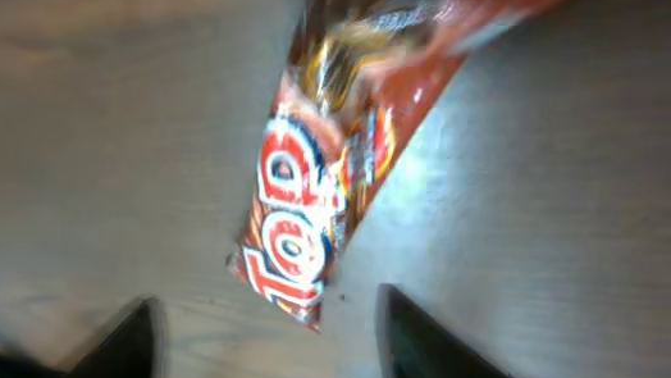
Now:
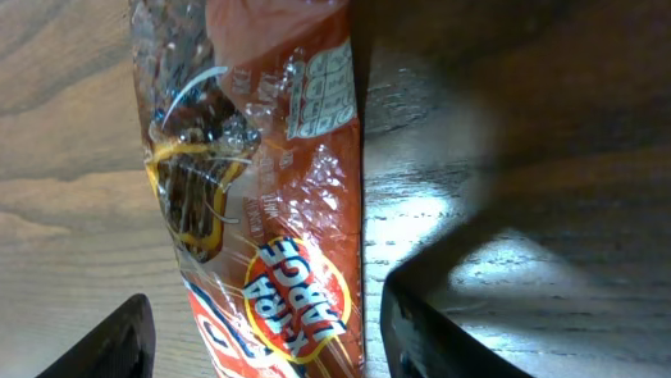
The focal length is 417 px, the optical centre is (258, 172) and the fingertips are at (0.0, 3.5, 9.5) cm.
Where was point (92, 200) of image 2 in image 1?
[105, 10]
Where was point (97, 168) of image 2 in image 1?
out of view
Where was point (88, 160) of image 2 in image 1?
out of view
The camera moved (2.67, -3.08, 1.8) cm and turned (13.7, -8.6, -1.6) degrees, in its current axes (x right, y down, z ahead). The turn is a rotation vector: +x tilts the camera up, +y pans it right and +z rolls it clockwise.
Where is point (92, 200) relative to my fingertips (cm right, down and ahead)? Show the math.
Same point in image 1: (105, 10)
Lens distortion: small
Without the rotation = (105, 10) rotated by (-13.7, 8.6, 1.6) degrees = (183, 118)
Parallax in x = 183 − 92 = 91 px
Pixels from centre = 183 − 258 = -75 px
Depth = (focal length × move right − pixels from centre × move ahead) ÷ parallax = (417 × 2.67 − (-75) × 1.8) ÷ 91 = (1113.39 − (-135)) ÷ 91 = 1248.39 ÷ 91 = 13.7 cm
Right of the camera = (x − centre x) × depth ÷ focal length = (92 − 258) × 13.7 ÷ 417 = -5.5 cm
Down from the camera = (y − centre y) × depth ÷ focal length = (200 − 172) × 13.7 ÷ 417 = 0.9 cm
Offset = (right, down, depth) − fingertips = (-5.5, 0.9, 13.7) − (0.0, 3.5, 9.5) = (-5.5, -2.6, 4.2) cm
Would the fingertips close on that exact spot? no
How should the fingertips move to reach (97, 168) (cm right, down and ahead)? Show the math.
Same point in image 1: out of view, so can't triangulate
Depth by eye ≈ 13.1 cm
Right of the camera = (x − centre x) × depth ÷ focal length = (97 − 258) × 13.1 ÷ 417 = -5.1 cm
Down from the camera = (y − centre y) × depth ÷ focal length = (168 − 172) × 13.1 ÷ 417 = -0.1 cm
Offset = (right, down, depth) − fingertips = (-5.1, -0.1, 13.1) − (0.0, 3.5, 9.5) = (-5.1, -3.6, 3.6) cm
Would the fingertips close on that exact spot? no
